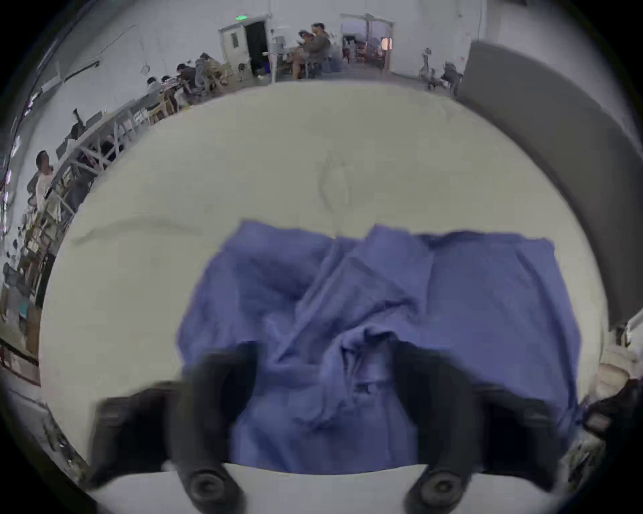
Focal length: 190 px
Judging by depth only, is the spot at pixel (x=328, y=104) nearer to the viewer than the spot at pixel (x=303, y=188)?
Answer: no
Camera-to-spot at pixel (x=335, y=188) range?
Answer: That's 24.4 cm.
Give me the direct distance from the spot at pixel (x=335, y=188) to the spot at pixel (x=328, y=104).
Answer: Somewhere around 40.4 cm.
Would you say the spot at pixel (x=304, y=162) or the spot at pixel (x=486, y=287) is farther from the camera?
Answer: That would be the spot at pixel (x=304, y=162).
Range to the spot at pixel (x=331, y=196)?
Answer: Close to 23.8 cm.
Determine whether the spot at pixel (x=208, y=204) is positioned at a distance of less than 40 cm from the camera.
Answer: yes
